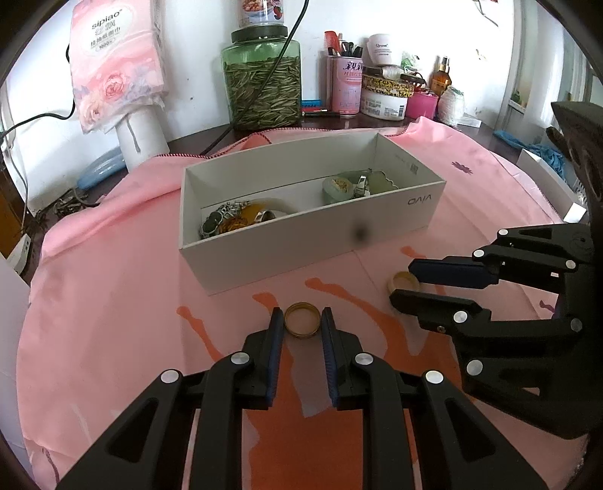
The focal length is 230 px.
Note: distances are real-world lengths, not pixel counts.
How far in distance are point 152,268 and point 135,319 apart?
4.4 cm

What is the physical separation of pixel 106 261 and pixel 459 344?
0.264 m

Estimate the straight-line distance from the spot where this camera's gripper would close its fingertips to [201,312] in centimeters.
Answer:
6.3

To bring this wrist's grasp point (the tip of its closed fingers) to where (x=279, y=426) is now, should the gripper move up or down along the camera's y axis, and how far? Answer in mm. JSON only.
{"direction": "down", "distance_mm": 50}

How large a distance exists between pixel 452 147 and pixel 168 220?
41.0cm

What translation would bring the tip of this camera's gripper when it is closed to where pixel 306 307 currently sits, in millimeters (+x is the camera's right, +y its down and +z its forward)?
(3, -5, 1)

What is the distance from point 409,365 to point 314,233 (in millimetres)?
94

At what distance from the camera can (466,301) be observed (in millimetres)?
91

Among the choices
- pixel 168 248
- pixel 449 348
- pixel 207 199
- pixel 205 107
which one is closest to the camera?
pixel 449 348

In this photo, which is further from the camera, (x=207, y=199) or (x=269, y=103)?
(x=269, y=103)

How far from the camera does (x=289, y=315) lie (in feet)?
0.428

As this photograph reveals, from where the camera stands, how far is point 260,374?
0.074m

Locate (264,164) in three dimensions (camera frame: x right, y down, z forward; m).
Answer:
(-0.032, -0.078, 0.185)

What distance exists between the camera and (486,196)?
0.694 feet

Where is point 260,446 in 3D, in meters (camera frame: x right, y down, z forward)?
(-0.020, 0.094, 0.084)

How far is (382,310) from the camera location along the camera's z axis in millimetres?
133

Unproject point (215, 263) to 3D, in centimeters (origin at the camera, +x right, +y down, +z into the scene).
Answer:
(-4.7, 0.4, 12.0)

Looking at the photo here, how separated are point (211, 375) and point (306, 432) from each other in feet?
0.200

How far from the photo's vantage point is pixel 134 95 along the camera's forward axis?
6.83 inches

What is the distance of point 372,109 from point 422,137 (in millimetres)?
123

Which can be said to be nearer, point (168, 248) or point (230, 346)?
point (230, 346)

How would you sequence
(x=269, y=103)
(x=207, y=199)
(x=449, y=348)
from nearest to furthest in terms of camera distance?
(x=449, y=348), (x=207, y=199), (x=269, y=103)

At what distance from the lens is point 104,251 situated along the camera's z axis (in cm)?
16.4

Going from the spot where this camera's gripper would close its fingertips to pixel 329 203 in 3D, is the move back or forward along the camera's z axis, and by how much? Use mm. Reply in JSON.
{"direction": "forward", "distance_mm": 54}

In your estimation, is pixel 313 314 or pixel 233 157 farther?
pixel 233 157

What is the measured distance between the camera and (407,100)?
1.110 feet

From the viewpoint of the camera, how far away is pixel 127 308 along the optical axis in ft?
0.426
